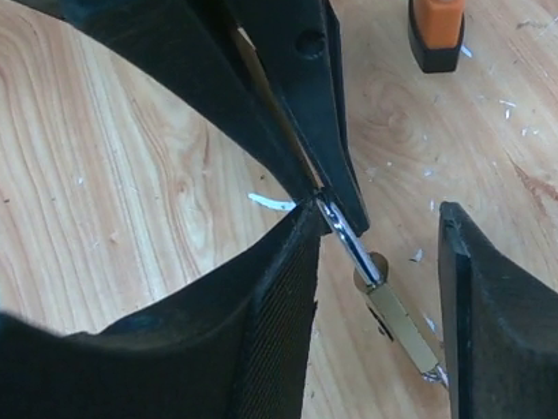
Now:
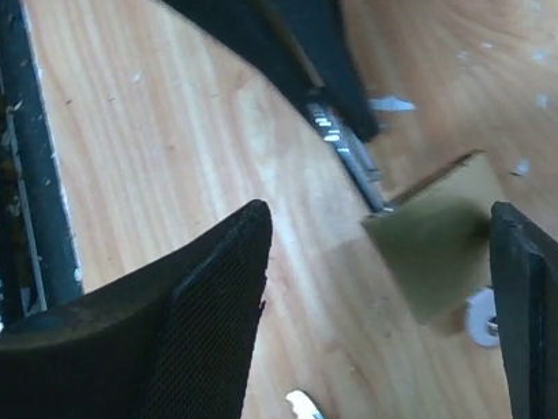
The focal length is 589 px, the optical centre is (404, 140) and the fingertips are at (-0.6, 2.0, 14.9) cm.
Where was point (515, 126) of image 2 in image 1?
[412, 224]
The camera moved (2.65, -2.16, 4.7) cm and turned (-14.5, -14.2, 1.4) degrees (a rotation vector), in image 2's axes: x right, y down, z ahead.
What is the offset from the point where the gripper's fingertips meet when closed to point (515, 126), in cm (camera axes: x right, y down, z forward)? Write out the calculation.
Same point in image 1: (412, 224)
Lens distortion: small
Corrected for the turn = (412, 224) rotated by (14.5, 14.2, -1.4) degrees = (562, 72)
Disparity in y = 72 - 126 = -54 px
Pixels from centre = 72 - 140 = -68 px
Depth = (focal length · move down - pixels from centre · move ahead) / disparity = (589 · (-2.16) - (-68) · 4.7) / (-54) = (-1272.24 - (-319.6)) / (-54) = -952.64 / (-54) = 17.6 cm
Right of the camera = (x - centre x) · depth / focal length = (515 - 404) · 17.6 / 589 = 3.3 cm
Down from the camera = (y - centre y) · depth / focal length = (126 - 140) · 17.6 / 589 = -0.4 cm
Offset = (right, down, depth) - fingertips = (3.3, -0.4, 17.6) - (-0.6, 2.0, 14.9) = (3.9, -2.4, 2.7) cm
Is that point where the fingertips would close? no
